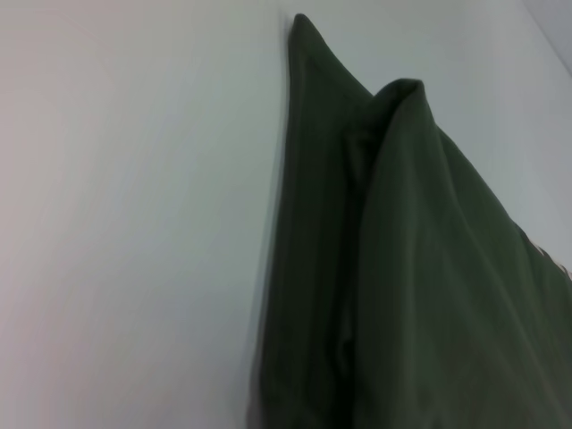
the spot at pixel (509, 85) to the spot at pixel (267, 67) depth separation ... 38.2 centimetres
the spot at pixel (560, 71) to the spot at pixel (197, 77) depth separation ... 76.7 centimetres
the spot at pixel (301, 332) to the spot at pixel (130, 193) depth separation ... 3.4 centimetres
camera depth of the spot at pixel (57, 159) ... 16.4 centimetres
